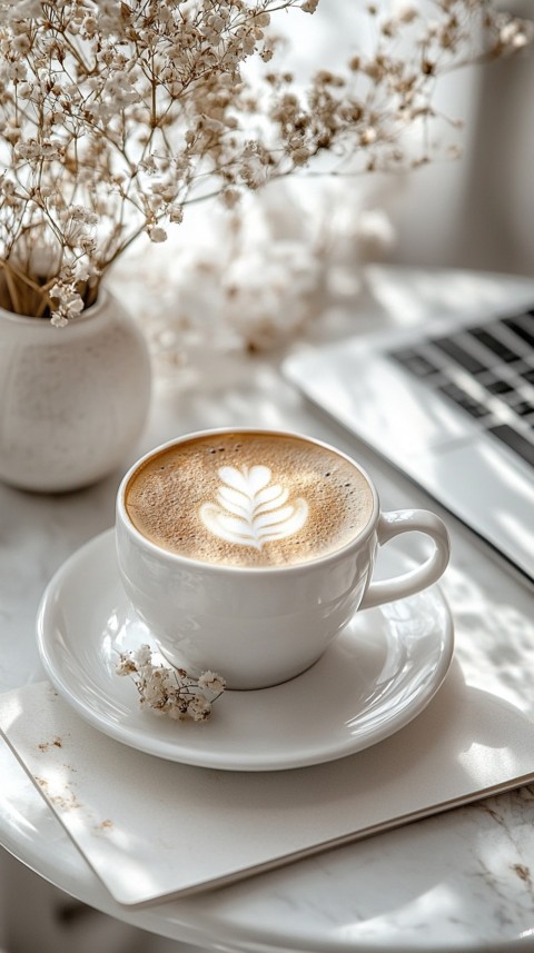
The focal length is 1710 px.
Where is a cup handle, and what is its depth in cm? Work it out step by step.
Position in the image: (421, 572)
Opposite edges: (388, 602), (428, 512)
Span in pixels = √((428 − 388)² + (602 − 512)²) = 98 px
True span ≈ 3.8 cm
Distance = focal length × true span / span in pixels = 1710 × 3.8 / 98 = 66.3 cm
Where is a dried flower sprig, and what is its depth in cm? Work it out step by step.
Position in the image: (170, 686)
Opposite edges: (117, 663), (211, 704)
Span in pixels = √((211 − 117)² + (704 − 663)²) = 103 px
True span ≈ 3.8 cm
Distance = focal length × true span / span in pixels = 1710 × 3.8 / 103 = 63.1 cm
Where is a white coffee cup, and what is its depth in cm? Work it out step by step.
Position in the image: (269, 595)
Opposite edges: (132, 605), (443, 568)
Span in pixels = √((443 − 132)² + (605 − 568)²) = 313 px
True span ≈ 11.4 cm
Distance = focal length × true span / span in pixels = 1710 × 11.4 / 313 = 62.3 cm
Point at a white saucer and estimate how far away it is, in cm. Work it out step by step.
Position in the image: (245, 721)
Opposite edges: (41, 654), (432, 694)
Span in pixels = √((432 − 41)² + (694 − 654)²) = 393 px
True span ≈ 14.8 cm
Distance = focal length × true span / span in pixels = 1710 × 14.8 / 393 = 64.4 cm
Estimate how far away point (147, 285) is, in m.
0.876
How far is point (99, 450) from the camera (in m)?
0.764
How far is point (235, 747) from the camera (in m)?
0.616
